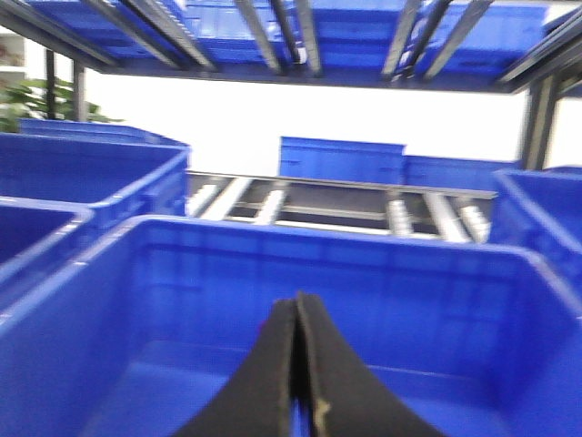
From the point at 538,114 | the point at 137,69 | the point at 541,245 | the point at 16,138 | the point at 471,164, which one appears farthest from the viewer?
the point at 137,69

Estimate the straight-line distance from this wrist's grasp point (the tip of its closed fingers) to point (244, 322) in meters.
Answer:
0.40

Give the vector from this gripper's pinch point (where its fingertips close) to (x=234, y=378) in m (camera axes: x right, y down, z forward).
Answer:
(-0.011, -0.002, -0.038)

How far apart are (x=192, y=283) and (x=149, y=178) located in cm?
17.8

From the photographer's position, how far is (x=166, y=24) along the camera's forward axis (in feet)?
3.70

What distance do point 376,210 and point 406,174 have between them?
0.34 meters

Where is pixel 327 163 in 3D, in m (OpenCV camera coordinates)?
(0.089, -0.122, 1.189)

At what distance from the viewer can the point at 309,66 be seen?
4.291 feet

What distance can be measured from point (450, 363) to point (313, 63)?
0.97 metres

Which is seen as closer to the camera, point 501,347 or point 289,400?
point 289,400

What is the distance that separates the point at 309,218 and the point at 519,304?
2.054ft

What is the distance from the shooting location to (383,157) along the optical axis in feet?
3.82

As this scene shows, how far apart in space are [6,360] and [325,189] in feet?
2.54

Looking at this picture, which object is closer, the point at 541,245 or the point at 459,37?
the point at 541,245

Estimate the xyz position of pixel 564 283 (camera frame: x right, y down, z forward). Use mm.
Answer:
(233, 64, 388)

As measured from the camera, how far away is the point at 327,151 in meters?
1.18

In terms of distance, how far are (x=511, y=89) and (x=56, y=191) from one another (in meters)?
1.18

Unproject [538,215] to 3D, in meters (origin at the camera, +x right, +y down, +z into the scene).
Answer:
(0.285, 0.007, 0.524)

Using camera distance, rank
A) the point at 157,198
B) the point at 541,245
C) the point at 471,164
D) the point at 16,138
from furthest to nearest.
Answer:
the point at 471,164
the point at 16,138
the point at 157,198
the point at 541,245

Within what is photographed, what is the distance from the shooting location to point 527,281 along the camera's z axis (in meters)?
0.42

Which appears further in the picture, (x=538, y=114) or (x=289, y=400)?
(x=538, y=114)

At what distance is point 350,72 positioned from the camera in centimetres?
135.5

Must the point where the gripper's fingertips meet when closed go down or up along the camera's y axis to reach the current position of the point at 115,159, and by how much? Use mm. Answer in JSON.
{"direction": "up", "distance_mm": 119}

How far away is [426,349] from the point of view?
0.48 m

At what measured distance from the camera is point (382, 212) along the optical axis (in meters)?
1.00

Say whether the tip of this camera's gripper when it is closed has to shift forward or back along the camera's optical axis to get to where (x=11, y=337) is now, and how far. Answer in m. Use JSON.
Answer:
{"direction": "forward", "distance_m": 0.171}

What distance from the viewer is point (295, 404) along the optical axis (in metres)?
0.10
